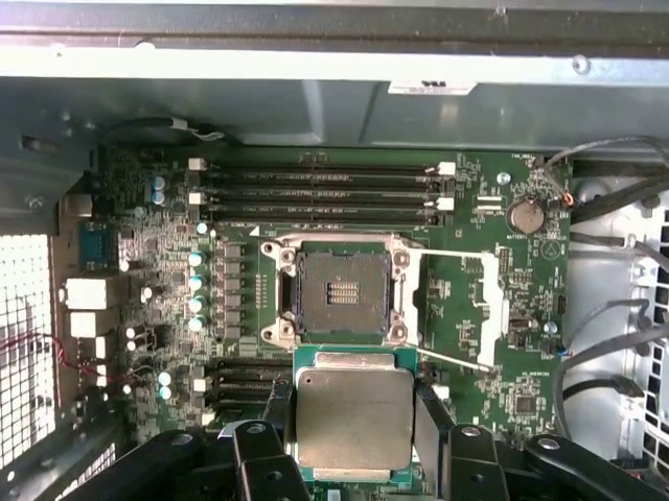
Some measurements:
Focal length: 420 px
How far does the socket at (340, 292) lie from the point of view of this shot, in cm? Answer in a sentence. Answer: From the lens, the socket at (340, 292) is about 26.3 cm away.
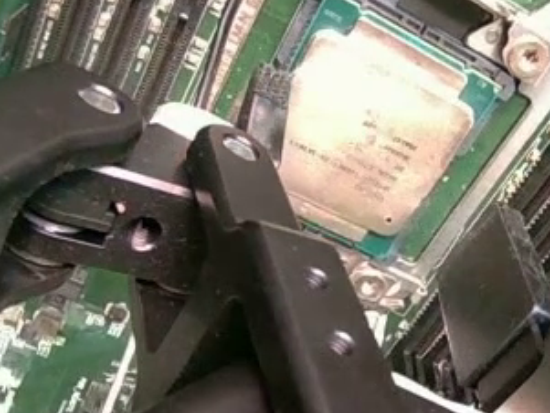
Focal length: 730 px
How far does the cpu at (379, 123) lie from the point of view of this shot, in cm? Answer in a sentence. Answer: From the lens, the cpu at (379, 123) is about 17.0 cm away.
